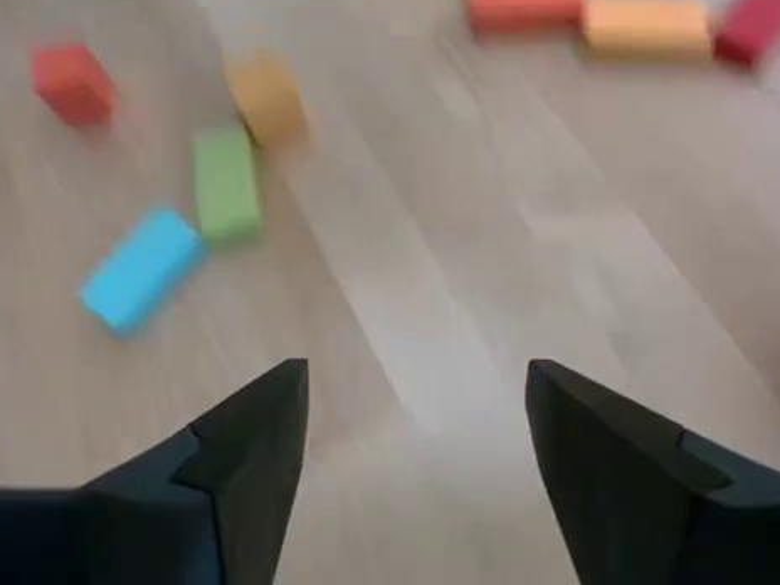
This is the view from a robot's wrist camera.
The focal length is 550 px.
<question>In image coordinates where y increases downward, which object has the bigger y value: the blue block @ <155, 256> or the red block @ <760, 27>?</question>
<answer>The blue block</answer>
<question>In the camera image, with column numbers increasing rightward, does the orange block @ <73, 86> have a smaller or larger column number than the gripper?</question>
<answer>Smaller</answer>
<question>Should a gripper that must stay clear of the orange block @ <73, 86> avoid moving right from the red block @ <760, 27>, as seen by the camera?</question>
<answer>No</answer>
<question>To set a cup at the far right of the pair in the image, next to which object should it go, the red block @ <760, 27> or the blue block @ <155, 256>?</question>
<answer>The red block</answer>
